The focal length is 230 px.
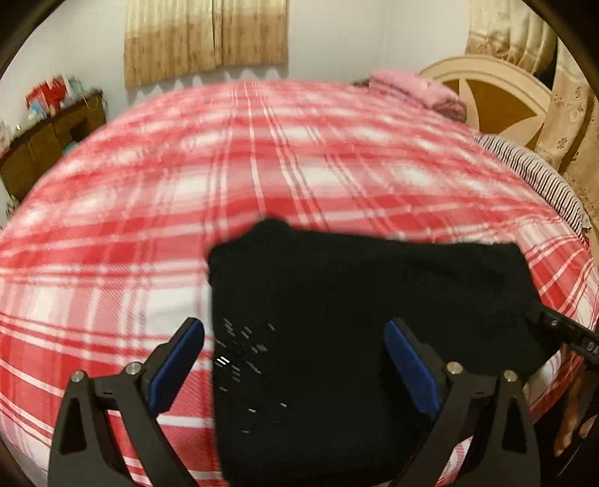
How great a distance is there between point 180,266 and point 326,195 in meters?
0.171

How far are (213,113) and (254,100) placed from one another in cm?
16.9

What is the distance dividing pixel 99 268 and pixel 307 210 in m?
0.223

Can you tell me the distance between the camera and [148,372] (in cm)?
6.1

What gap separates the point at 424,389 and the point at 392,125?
63.1 centimetres

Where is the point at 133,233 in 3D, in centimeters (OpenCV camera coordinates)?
(-16.7, -2.5, 19.9)

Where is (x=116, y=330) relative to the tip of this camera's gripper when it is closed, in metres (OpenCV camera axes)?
(-0.140, 0.024, 0.005)

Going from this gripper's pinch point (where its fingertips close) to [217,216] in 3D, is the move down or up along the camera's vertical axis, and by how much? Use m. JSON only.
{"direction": "up", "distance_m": 0.075}

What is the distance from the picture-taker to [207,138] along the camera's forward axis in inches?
14.07

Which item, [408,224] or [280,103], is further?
[280,103]

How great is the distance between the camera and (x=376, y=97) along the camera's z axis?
86.7cm

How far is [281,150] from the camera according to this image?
0.325m

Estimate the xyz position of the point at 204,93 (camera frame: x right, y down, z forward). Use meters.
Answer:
(-0.380, -0.699, 0.749)

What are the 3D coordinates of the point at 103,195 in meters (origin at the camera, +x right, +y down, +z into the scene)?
(-0.275, -0.088, 0.241)

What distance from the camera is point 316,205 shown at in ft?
0.778

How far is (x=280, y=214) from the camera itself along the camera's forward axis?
0.727 feet

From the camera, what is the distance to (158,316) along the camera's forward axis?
0.149 metres

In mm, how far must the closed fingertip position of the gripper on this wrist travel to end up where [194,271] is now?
95

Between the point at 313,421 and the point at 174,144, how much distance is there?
0.445 metres

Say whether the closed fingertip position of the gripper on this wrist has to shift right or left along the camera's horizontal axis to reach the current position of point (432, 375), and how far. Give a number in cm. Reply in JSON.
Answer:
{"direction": "right", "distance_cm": 4.9}

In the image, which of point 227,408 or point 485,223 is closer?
point 227,408

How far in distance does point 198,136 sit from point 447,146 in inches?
24.06

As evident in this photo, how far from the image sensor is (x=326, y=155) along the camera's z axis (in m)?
0.325

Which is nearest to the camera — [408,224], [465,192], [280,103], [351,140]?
[408,224]

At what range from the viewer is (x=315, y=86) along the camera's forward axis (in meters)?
0.903

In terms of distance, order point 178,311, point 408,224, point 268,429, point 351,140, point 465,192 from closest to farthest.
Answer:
point 268,429, point 178,311, point 408,224, point 465,192, point 351,140
